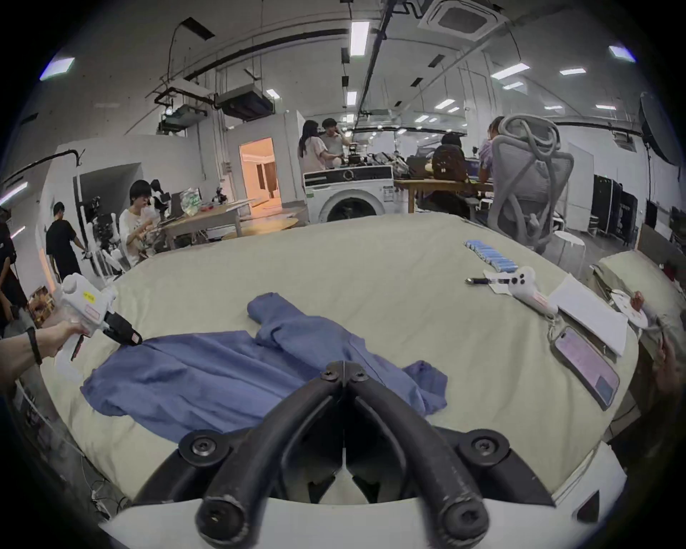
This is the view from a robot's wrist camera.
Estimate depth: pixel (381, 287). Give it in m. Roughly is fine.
0.40 metres
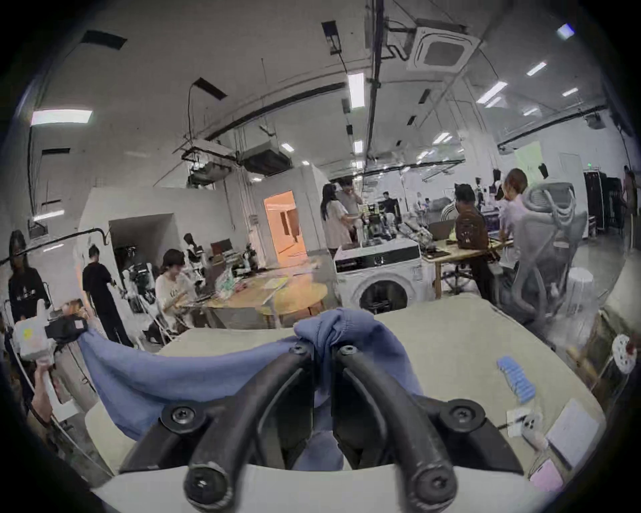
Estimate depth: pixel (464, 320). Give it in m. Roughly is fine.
0.67 metres
